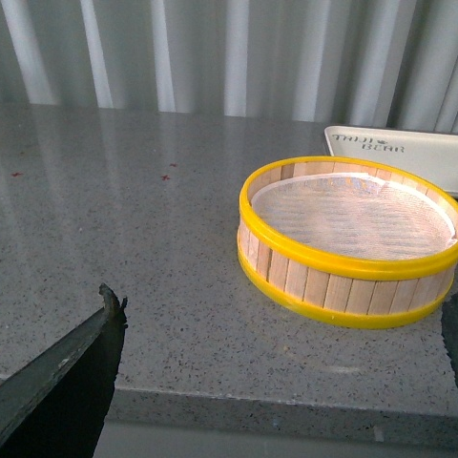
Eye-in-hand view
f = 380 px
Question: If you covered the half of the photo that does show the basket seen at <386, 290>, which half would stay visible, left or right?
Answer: Left

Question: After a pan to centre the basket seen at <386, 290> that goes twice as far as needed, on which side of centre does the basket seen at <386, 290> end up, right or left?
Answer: Left

